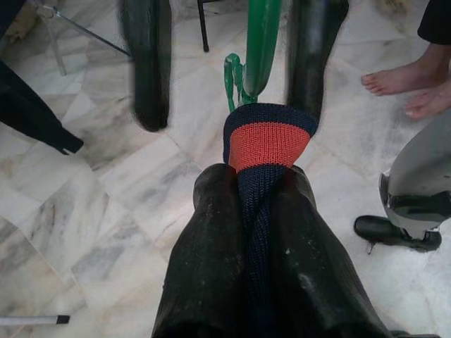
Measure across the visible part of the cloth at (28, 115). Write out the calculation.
True span ~ 12.0 cm
Edge pixels: (15, 129), (43, 101)
Span in the image = sqrt((43 - 15)**2 + (129 - 101)**2) = 40 px
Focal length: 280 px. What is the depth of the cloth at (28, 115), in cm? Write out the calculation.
Distance = focal length * true span / span in the image = 280 * 12.0 / 40 = 84.0 cm
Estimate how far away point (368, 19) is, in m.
1.03
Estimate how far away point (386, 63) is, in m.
0.94
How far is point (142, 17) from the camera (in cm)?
9.2
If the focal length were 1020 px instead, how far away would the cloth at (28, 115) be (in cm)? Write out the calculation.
Distance = focal length * true span / span in the image = 1020 * 12.0 / 40 = 306.0 cm
